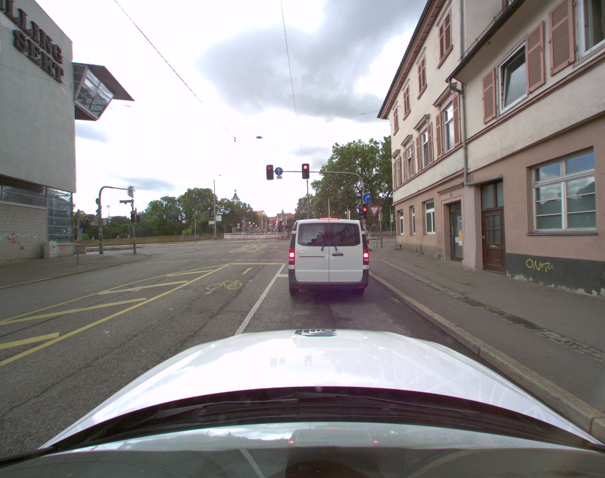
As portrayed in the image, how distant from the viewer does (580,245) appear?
5.28m

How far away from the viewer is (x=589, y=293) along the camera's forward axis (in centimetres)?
513

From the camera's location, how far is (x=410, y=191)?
15.3m

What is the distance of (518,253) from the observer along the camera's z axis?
6.92 m

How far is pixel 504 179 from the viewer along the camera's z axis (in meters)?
7.30

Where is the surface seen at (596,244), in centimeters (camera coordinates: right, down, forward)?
(611, 11, 498)

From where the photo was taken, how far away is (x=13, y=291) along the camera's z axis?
788cm

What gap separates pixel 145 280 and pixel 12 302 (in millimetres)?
2812

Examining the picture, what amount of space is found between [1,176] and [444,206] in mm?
22841

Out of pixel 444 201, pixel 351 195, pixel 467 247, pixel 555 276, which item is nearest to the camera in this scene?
pixel 555 276

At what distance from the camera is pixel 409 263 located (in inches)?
430

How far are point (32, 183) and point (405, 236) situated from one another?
914 inches

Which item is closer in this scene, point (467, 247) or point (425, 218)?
point (467, 247)

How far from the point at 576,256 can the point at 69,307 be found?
11144 millimetres

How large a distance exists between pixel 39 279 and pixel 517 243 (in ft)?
54.9

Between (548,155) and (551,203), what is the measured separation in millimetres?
1163

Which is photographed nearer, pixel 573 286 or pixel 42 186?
pixel 573 286

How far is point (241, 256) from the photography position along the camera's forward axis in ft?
49.1

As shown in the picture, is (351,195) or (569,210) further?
(351,195)

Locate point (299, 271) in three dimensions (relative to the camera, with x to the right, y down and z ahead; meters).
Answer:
(-0.06, 0.70, 5.61)

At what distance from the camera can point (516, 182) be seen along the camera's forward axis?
6908 mm

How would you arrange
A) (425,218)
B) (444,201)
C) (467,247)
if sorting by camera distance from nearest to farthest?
1. (467,247)
2. (444,201)
3. (425,218)

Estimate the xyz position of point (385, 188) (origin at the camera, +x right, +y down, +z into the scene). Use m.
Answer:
(16.31, -9.77, 48.50)
